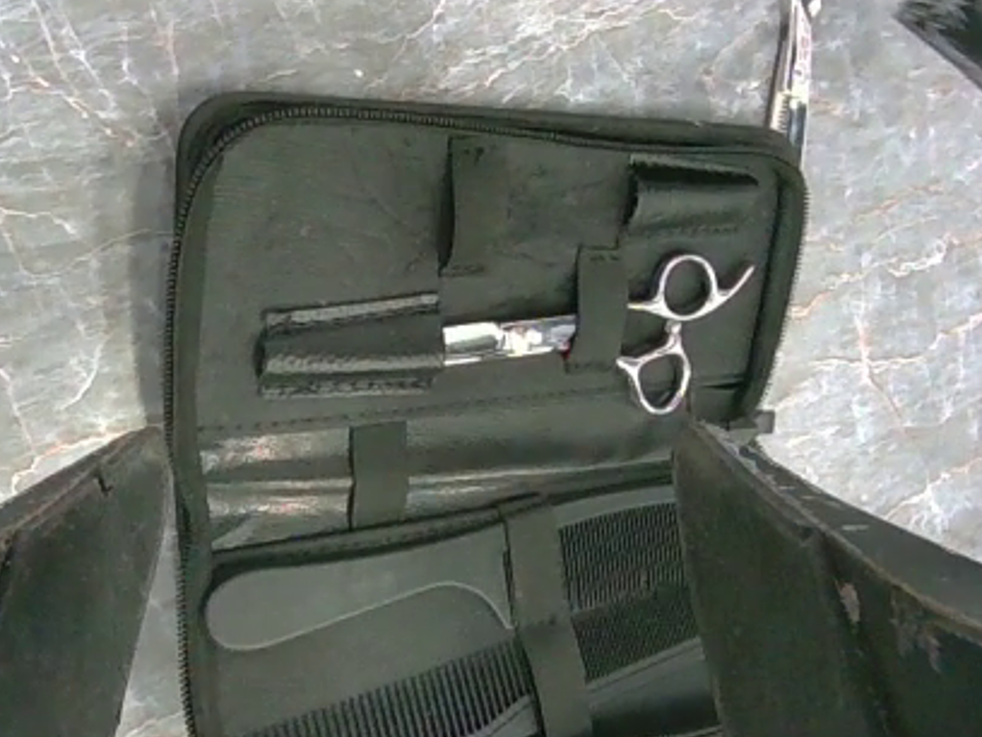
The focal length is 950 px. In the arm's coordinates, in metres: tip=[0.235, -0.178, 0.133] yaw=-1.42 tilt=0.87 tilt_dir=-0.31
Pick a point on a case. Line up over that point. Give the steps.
Case: pixel (434, 593)
Where the gripper would land: (218, 356)
Error right in the image ~ 0.061 m
Error up in the image ~ -0.075 m
Image right, in the arm's axes = (cos(yaw), sin(yaw)) = (cos(-1.42), sin(-1.42)) = (0.150, -0.989)
Image up, in the arm's axes = (-sin(yaw), cos(yaw)) = (0.989, 0.150)
Move = error right * image right + error up * image up = 0.061 * (0.150, -0.989) + (-0.075) * (0.989, 0.150) = (-0.065, -0.072) m
New position = tip + move = (0.235, -0.178) + (-0.065, -0.072) = (0.170, -0.250) m
Length of the move = sqrt((-0.065)**2 + (-0.072)**2) = 0.097 m
Lined up before the move (within 0.02 m)? 0.097 >= 0.02, so no
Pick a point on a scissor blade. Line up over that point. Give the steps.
Scissor blade: pixel (542, 335)
Where the gripper would land: (218, 356)
Error right in the image ~ 0.102 m
Error up in the image ~ 0.000 m
Image right, in the arm's axes = (cos(yaw), sin(yaw)) = (cos(-1.42), sin(-1.42)) = (0.150, -0.989)
Image up, in the arm's axes = (-sin(yaw), cos(yaw)) = (0.989, 0.150)
Move = error right * image right + error up * image up = 0.102 * (0.150, -0.989) + 0.000 * (0.989, 0.150) = (0.015, -0.101) m
New position = tip + move = (0.235, -0.178) + (0.015, -0.101) = (0.250, -0.279) m
Length of the move = sqrt(0.015**2 + (-0.101)**2) = 0.102 m
Lined up before the move (within 0.02 m)? 0.102 >= 0.02, so no
